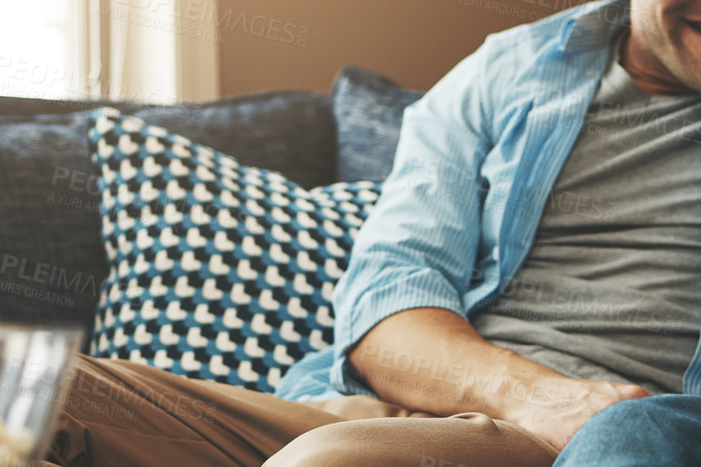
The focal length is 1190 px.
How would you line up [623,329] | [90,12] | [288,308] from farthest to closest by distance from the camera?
[90,12] → [288,308] → [623,329]

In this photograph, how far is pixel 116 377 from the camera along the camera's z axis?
1290 mm

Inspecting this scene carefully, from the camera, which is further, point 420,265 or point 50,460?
point 420,265

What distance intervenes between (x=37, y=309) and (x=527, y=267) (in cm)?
67

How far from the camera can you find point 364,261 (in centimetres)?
145

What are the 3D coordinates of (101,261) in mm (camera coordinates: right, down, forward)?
(-337, 38, 1697)

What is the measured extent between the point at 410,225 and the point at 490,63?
0.27m

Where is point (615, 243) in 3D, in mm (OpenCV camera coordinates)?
(309, 12, 1369)

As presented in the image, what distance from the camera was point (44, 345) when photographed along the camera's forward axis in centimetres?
61

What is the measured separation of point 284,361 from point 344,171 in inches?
17.5

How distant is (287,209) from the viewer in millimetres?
1650

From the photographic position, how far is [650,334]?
1296 millimetres

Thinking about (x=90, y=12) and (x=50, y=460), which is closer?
(x=50, y=460)

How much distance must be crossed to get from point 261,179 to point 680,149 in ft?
1.96

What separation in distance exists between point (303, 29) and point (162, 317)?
1067mm

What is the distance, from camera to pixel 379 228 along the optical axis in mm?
1459

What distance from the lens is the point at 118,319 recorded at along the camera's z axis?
158 centimetres

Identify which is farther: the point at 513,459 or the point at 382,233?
the point at 382,233

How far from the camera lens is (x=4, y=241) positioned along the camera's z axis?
1648 millimetres

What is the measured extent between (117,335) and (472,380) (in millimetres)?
518

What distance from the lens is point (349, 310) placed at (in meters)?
1.41

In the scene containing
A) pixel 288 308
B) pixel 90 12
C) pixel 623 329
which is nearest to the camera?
pixel 623 329

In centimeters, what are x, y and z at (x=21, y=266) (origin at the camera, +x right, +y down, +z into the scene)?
(-43, 4, 165)
